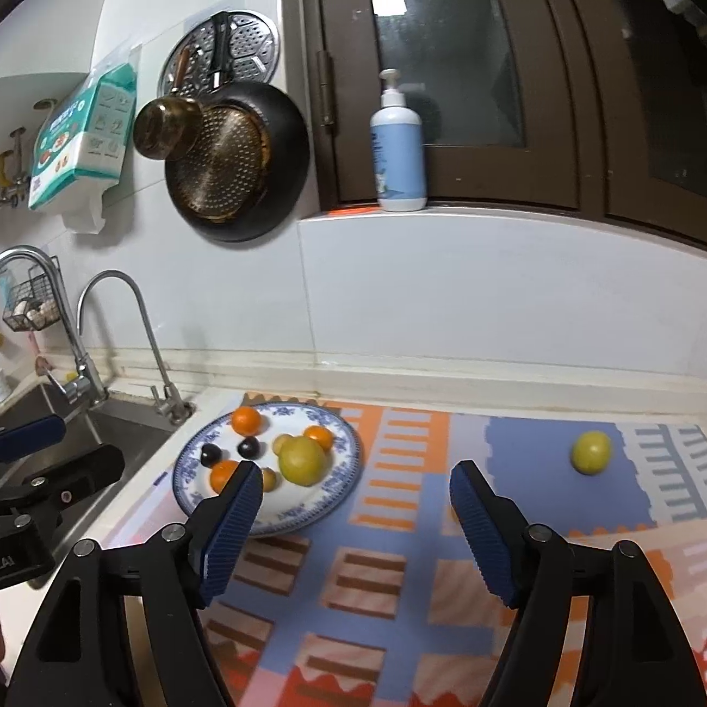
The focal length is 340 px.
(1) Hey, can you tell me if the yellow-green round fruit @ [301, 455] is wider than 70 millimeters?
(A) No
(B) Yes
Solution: (A) No
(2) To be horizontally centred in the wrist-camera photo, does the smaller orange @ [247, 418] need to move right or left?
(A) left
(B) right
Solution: (B) right
